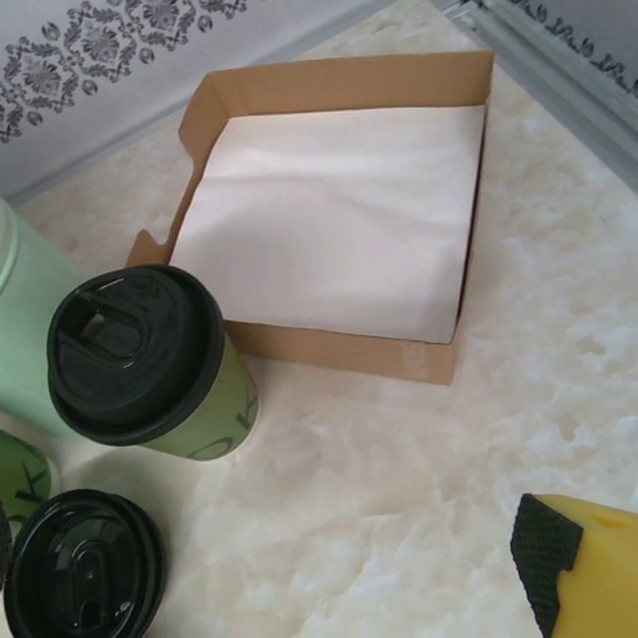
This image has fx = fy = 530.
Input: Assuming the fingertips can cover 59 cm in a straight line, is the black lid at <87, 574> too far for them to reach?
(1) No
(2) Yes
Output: 1
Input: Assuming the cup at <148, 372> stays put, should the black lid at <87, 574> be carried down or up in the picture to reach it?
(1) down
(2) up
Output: 2
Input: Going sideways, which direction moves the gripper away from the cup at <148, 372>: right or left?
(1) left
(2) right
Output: 2
